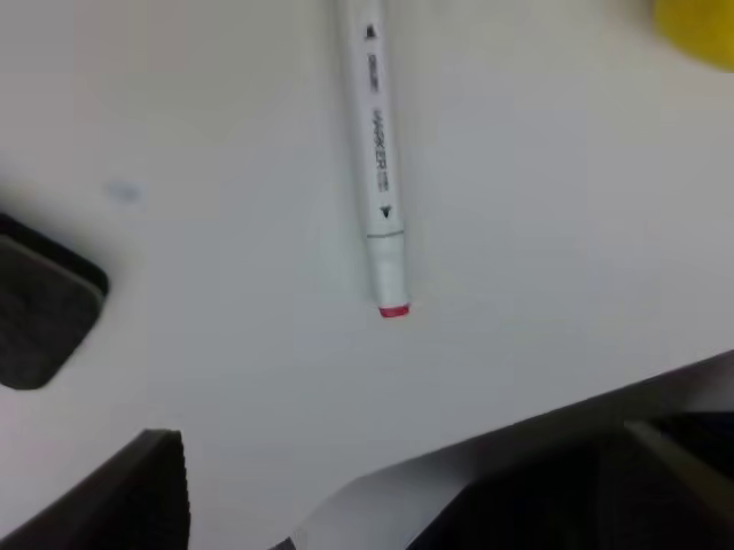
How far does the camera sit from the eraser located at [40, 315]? 25.2 centimeters
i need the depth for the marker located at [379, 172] 26.7 centimeters
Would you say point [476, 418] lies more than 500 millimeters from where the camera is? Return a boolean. false
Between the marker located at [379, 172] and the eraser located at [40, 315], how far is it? 13.4 centimeters
